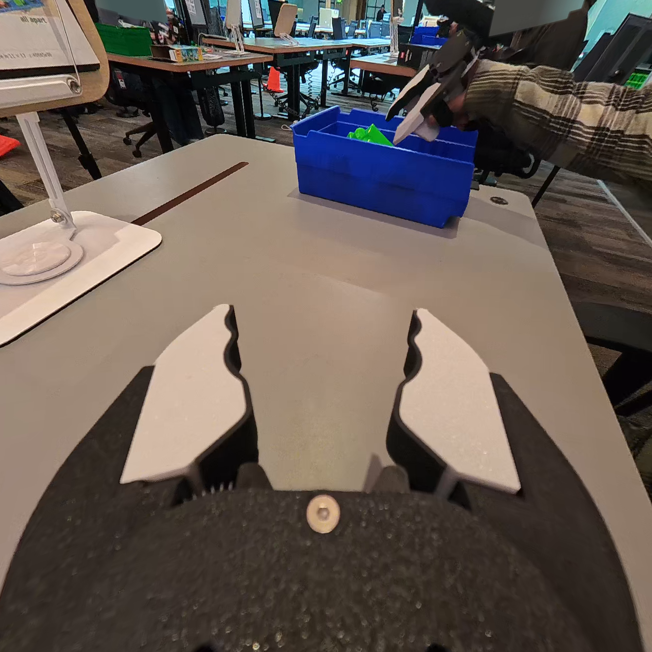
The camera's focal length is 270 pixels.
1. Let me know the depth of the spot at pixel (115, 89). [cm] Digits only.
221.1
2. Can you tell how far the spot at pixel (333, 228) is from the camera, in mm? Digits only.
426
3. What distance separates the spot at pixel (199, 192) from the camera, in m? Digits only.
0.475
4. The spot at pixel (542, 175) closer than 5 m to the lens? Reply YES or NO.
YES.
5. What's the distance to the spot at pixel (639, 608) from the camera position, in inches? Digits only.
6.2
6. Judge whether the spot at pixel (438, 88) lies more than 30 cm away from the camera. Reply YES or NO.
YES.
